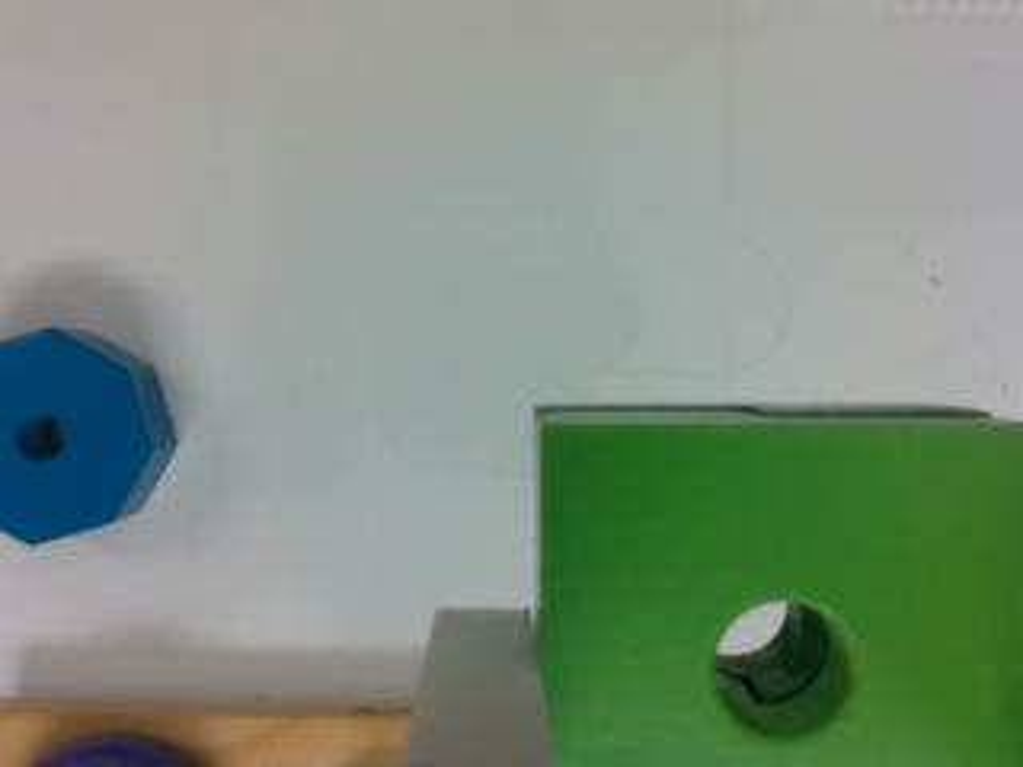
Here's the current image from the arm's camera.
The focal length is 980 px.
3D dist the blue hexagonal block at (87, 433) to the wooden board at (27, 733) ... 4.3 inches
